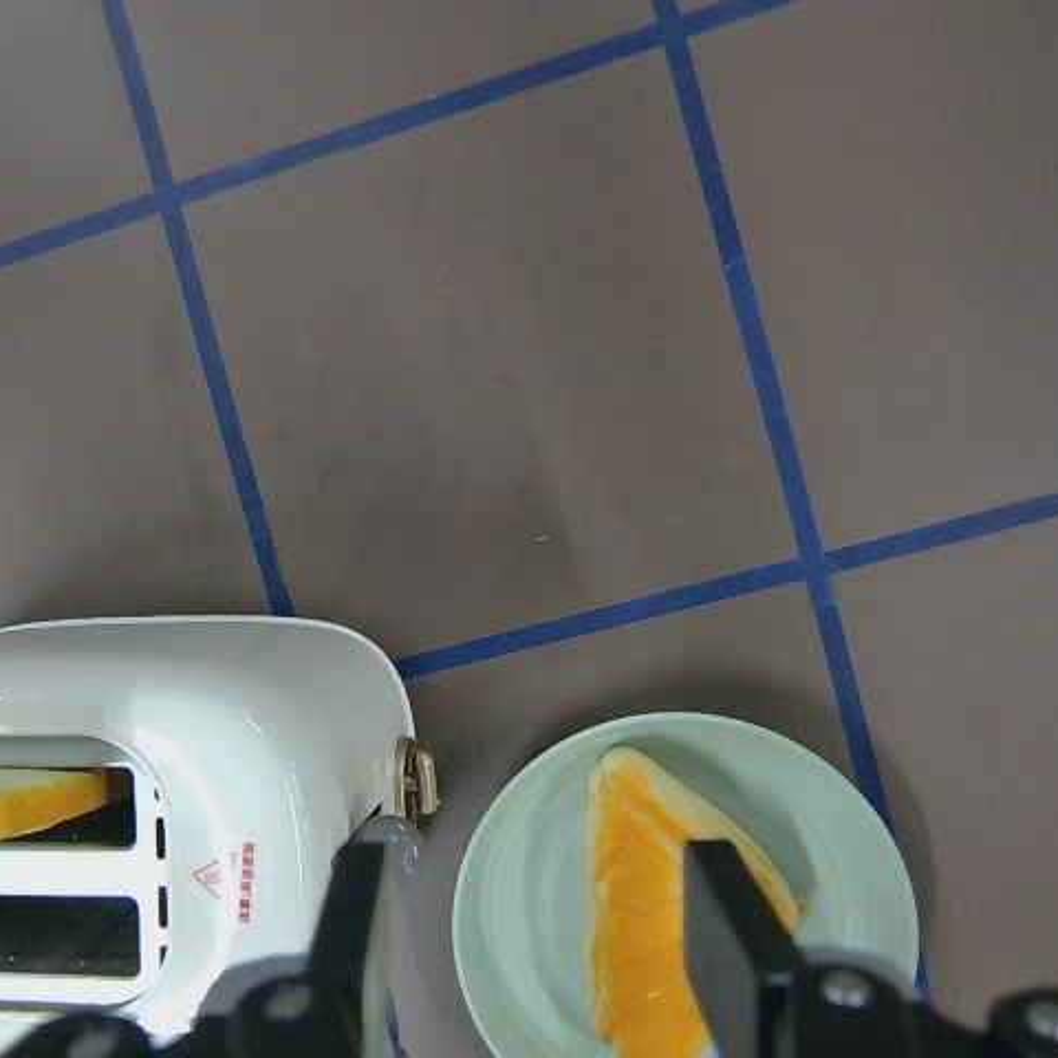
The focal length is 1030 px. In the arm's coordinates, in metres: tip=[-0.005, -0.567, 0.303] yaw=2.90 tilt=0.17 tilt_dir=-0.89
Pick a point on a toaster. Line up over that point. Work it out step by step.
Toaster: pixel (250, 737)
Spot straight below the gripper: (578, 646)
Offset right in the image ≈ -0.098 m
Offset up in the image ≈ -0.007 m
Image right, in the arm's axes = (cos(yaw), sin(yaw)) = (cos(2.90), sin(2.90)) = (-0.971, 0.239)
Image up, in the arm's axes = (-sin(yaw), cos(yaw)) = (-0.239, -0.971)
Move = offset right * image right + offset up * image up = -0.098 * (-0.971, 0.239) + (-0.007) * (-0.239, -0.971) = (0.097, -0.017) m
Goal = tip + move = (-0.005, -0.567) + (0.097, -0.017) = (0.092, -0.584) m
Distance to move = sqrt(0.097^2 + (-0.017)^2) = 0.098 m
Lined up before the move (within 0.02 m)? 0.098 >= 0.02, so no
